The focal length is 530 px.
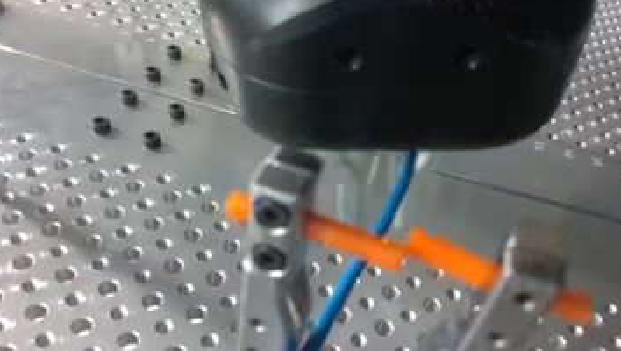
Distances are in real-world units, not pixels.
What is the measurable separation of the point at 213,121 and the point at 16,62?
13.2 centimetres

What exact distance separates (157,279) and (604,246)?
0.788ft

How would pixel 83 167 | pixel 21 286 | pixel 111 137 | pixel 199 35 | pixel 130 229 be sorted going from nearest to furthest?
pixel 21 286 → pixel 130 229 → pixel 83 167 → pixel 111 137 → pixel 199 35

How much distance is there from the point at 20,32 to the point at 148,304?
0.786ft

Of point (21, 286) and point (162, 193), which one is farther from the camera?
point (162, 193)

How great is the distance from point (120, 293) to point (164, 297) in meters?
0.02

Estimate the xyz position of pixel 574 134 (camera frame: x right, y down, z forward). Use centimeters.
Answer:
(18.8, -2.9, 37.3)

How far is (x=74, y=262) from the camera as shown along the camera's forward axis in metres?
0.24

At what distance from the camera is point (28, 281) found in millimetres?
233

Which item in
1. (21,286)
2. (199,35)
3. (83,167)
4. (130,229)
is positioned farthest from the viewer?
(199,35)

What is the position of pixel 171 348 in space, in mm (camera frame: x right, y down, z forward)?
(-56, 70, 218)

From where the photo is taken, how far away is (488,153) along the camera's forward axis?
1.129 ft

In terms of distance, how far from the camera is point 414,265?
26.7cm

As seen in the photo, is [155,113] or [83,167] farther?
[155,113]

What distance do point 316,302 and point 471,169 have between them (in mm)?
145

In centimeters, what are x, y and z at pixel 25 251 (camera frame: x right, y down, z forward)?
(-12.6, 3.4, 24.3)

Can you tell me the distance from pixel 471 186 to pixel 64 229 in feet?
0.73

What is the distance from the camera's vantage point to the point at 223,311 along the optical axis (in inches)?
9.16

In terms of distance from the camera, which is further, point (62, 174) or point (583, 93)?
point (583, 93)

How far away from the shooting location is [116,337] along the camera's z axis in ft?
0.72

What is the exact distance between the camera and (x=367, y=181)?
12.03 inches

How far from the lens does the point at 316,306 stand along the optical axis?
243 mm

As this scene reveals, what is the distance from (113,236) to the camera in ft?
0.84
